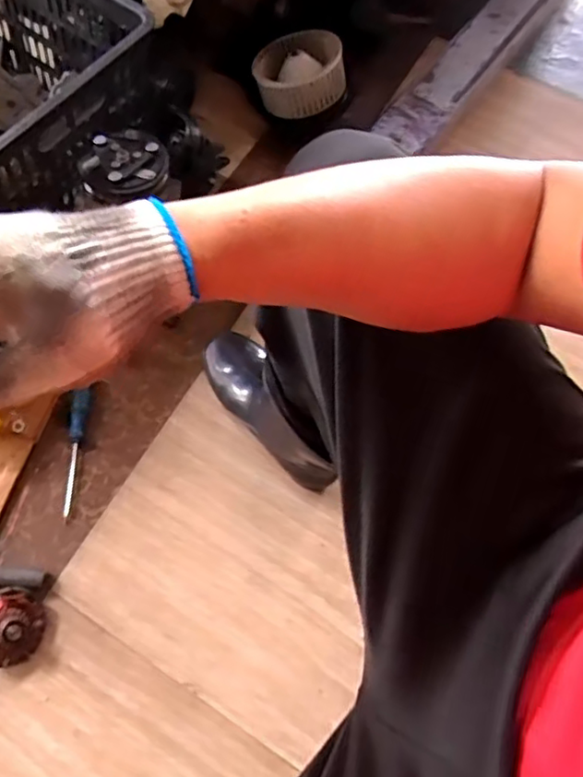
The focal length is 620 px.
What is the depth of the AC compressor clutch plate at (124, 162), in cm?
80.0
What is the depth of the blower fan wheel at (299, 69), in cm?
101.5
